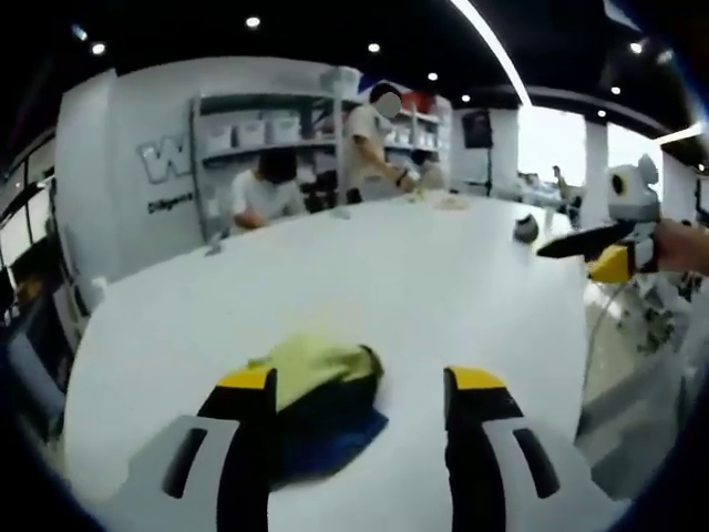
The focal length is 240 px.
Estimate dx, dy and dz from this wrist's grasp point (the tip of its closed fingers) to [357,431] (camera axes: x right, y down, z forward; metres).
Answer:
(0.000, 0.124, 0.081)

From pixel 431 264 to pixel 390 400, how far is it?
0.414 meters

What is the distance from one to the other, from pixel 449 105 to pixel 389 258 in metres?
5.369

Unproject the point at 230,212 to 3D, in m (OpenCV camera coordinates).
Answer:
(-0.741, -0.313, 1.195)

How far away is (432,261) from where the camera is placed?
61.7cm

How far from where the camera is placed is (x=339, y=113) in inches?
85.70

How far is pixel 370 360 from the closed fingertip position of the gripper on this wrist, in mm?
160

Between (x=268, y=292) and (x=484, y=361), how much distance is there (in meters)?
0.452

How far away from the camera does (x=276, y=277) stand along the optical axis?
567 millimetres

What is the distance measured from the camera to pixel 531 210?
132.6 centimetres

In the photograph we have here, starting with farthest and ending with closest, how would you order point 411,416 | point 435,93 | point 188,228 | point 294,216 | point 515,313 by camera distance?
point 435,93 → point 188,228 → point 294,216 → point 515,313 → point 411,416

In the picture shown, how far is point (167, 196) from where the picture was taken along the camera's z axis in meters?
1.743

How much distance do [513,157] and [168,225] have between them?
6.104 metres

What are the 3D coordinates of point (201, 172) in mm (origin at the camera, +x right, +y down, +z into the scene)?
(-1297, -771, 1503)

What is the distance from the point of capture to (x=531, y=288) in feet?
1.484

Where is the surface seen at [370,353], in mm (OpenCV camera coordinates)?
(14, 105, 274)

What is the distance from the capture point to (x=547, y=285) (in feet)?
1.496

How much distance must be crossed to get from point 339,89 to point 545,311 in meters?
2.884

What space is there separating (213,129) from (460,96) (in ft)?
16.729

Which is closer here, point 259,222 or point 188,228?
point 259,222

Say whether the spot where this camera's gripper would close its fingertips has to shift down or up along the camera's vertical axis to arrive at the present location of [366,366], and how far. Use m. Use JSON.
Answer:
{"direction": "down", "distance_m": 0.070}

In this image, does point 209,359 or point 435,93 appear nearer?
point 209,359

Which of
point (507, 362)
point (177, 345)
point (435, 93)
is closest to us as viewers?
point (507, 362)

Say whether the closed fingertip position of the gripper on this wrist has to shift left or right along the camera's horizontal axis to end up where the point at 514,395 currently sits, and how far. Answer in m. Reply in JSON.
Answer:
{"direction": "right", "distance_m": 0.208}

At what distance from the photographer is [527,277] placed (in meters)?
0.500

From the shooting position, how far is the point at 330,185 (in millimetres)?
2604

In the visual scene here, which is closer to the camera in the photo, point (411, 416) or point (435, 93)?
point (411, 416)
